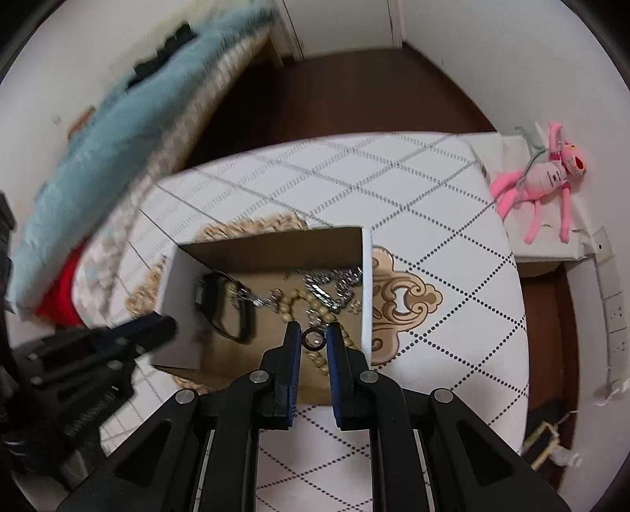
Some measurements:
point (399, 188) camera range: 25.2 centimetres
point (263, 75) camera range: 148.0 centimetres
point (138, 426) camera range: 21.0 centimetres
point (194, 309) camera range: 22.5 centimetres
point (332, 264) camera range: 22.1 centimetres
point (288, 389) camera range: 7.1 centimetres
